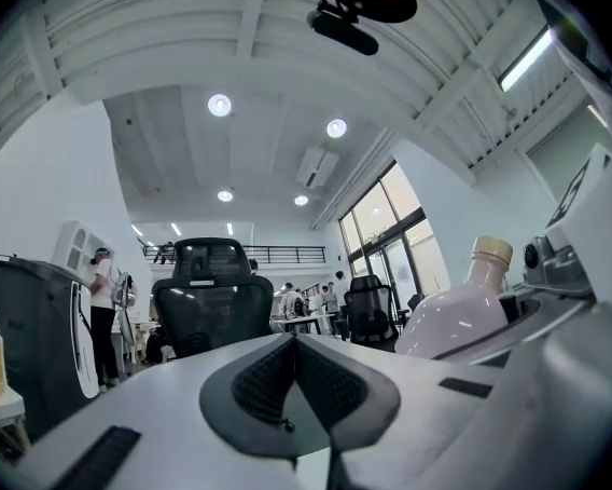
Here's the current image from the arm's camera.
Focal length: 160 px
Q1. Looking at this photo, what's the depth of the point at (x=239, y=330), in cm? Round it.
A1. 58 centimetres

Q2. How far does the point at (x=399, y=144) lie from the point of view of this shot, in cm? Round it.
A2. 396 centimetres

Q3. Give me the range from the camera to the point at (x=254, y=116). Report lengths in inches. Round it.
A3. 148 inches

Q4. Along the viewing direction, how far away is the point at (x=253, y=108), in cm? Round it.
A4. 356 centimetres

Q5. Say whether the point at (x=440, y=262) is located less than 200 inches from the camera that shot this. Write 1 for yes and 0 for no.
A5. 1

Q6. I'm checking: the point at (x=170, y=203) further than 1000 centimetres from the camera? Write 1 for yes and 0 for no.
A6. 0

